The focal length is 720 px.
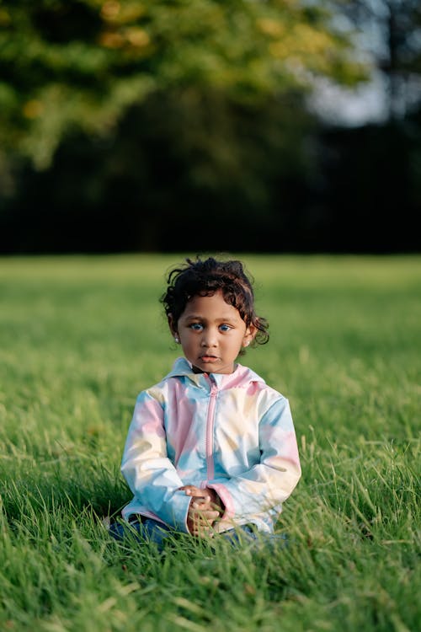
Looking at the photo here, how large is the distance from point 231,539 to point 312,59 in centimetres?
1245

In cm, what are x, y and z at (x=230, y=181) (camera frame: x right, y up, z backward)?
(101, 686, -3691)

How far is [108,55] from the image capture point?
36.9 ft

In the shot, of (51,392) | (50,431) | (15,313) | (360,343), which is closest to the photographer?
(50,431)

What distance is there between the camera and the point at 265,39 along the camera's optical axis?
12.7 meters

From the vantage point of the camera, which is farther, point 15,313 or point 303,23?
point 303,23

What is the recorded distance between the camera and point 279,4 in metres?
12.7

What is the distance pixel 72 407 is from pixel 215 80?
10548 millimetres

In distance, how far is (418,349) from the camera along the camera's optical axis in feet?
20.5

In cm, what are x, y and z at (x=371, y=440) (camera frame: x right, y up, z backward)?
(73, -56, -326)

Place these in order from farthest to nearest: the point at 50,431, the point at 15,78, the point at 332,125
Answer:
the point at 332,125
the point at 15,78
the point at 50,431

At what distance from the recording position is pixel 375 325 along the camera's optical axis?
8141 mm

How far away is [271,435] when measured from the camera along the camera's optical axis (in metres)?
2.25

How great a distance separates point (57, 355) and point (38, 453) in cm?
292

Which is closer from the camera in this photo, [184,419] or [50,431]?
[184,419]

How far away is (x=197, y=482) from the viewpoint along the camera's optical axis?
7.38 ft

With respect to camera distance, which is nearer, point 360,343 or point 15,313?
point 360,343

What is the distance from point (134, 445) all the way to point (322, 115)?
129 ft

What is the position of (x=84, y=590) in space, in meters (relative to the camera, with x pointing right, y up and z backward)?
(-0.30, -0.66, -1.74)

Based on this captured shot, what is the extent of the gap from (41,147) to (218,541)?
1548 centimetres

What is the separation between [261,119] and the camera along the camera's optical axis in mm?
37406

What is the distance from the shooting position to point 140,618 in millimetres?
1679

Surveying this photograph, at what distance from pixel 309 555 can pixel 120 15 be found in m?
10.1
